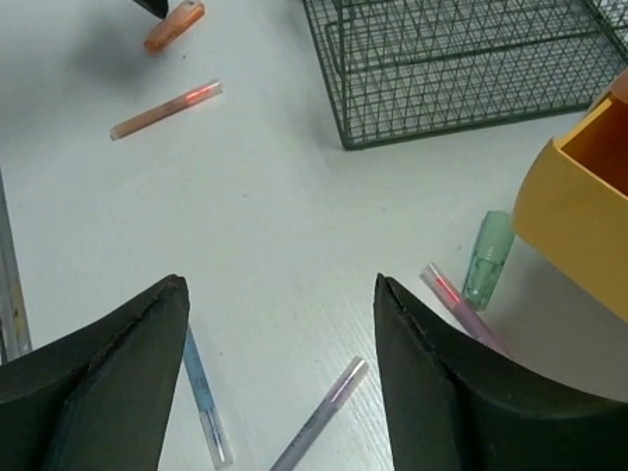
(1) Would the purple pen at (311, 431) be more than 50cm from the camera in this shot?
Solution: No.
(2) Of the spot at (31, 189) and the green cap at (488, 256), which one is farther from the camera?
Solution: The spot at (31, 189) lies farther out.
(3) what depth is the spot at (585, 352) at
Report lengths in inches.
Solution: The camera is 15.7in from the spot at (585, 352).
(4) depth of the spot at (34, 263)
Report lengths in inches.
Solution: The spot at (34, 263) sits about 18.2in away.
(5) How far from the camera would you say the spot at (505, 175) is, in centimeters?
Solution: That's 48.3cm.
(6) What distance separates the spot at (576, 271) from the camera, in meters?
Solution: The depth is 0.313m.
